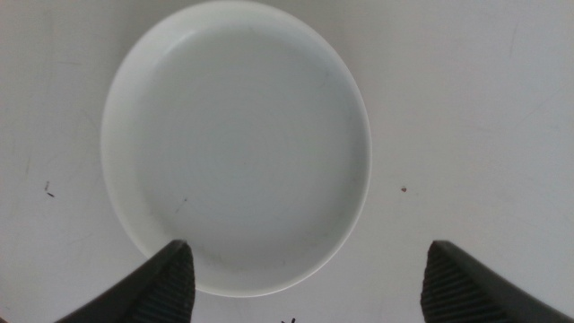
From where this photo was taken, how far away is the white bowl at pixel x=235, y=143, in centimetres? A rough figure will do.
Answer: 28
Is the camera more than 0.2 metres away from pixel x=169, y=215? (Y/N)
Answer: Y
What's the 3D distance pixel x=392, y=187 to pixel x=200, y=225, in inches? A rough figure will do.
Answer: 5
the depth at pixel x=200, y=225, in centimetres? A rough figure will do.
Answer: 28
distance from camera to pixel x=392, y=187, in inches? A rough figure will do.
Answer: 11
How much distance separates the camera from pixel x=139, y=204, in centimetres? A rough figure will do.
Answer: 26
